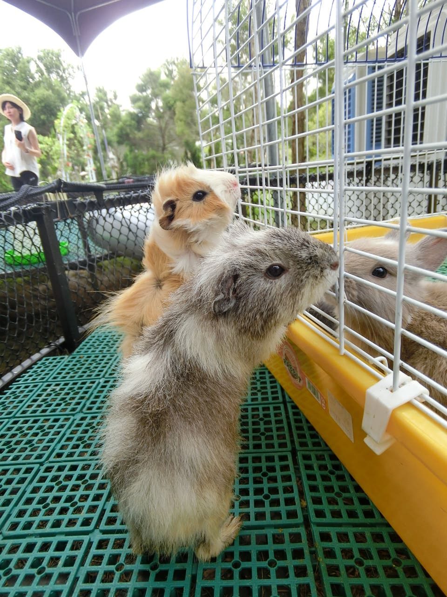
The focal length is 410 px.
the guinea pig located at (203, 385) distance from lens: 9.0 inches.
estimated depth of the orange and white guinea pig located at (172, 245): 14.9 inches.
